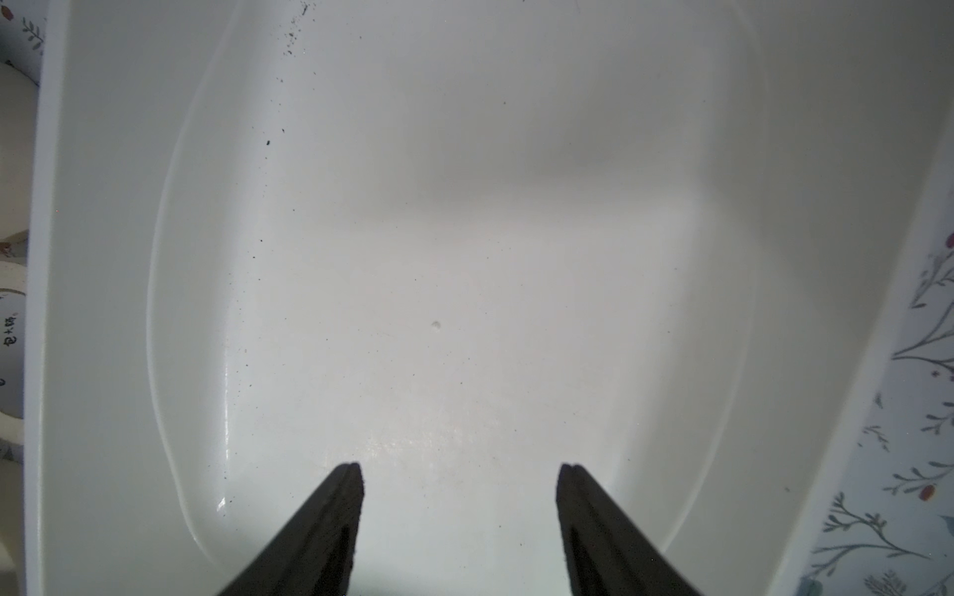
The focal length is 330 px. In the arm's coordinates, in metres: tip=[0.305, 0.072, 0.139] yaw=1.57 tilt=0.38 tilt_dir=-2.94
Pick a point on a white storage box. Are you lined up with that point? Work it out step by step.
White storage box: at (464, 233)
Going straight down, the gripper lands at: (482, 356)
Offset right in the image ≈ -0.013 m
Offset up in the image ≈ 0.075 m
Image right, in the arm's axes = (cos(yaw), sin(yaw)) = (cos(1.57), sin(1.57)) = (0.001, 1.000)
Image up, in the arm's axes = (-sin(yaw), cos(yaw)) = (-1.000, 0.001)
Move = offset right · image right + offset up · image up = -0.013 · (0.001, 1.000) + 0.075 · (-1.000, 0.001) = (-0.075, -0.013) m
Target = tip + move = (0.305, 0.072) + (-0.075, -0.013) = (0.230, 0.059) m
Length of the move = √((-0.075)² + (-0.013)²) = 0.076 m
Lined up (within 0.02 m)? 0.076 ≥ 0.02, so no
